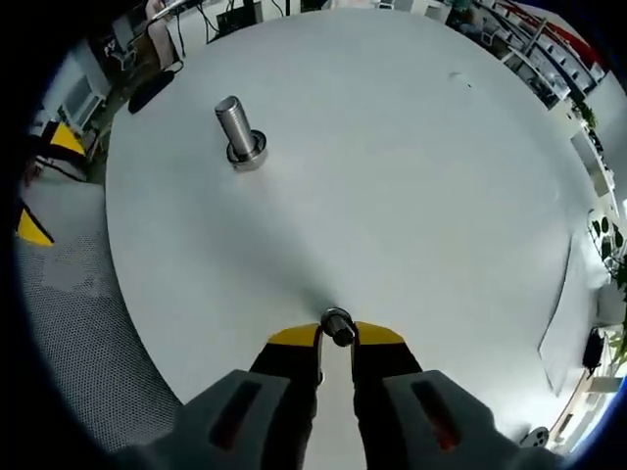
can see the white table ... Yes
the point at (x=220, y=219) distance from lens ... 0.155 m
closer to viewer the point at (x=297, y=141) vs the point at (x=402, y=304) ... The point at (x=402, y=304)
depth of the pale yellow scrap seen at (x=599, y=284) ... Not found
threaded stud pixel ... (x=237, y=134)
